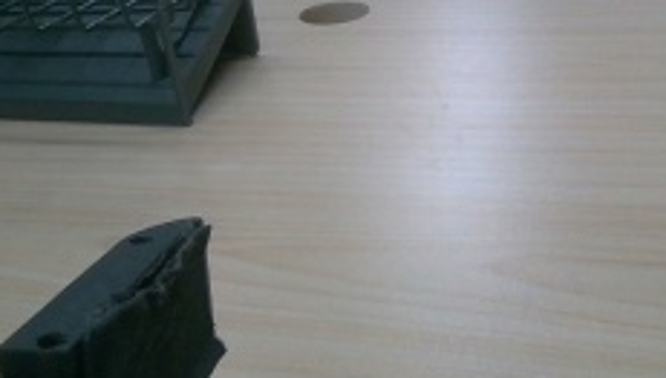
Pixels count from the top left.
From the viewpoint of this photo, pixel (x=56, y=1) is 38.5 cm away.
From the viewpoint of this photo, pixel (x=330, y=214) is 24.2 cm away.
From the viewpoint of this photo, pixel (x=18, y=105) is 34.5 cm away.
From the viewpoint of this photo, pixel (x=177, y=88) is 31.6 cm away.
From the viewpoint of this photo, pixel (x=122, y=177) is 28.6 cm away.
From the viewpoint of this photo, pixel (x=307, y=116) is 31.5 cm away.
